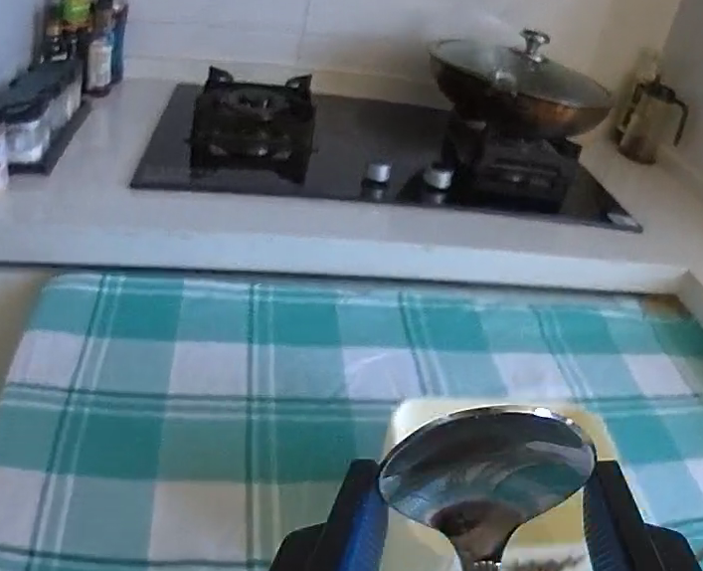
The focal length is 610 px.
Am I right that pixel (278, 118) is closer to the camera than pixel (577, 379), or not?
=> no
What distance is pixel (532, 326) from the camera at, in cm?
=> 72.4 cm
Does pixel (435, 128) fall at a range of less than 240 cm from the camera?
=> yes
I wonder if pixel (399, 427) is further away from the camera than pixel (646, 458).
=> no
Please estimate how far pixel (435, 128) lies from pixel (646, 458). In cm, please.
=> 70.6 cm
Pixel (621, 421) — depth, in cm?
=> 60.7 cm
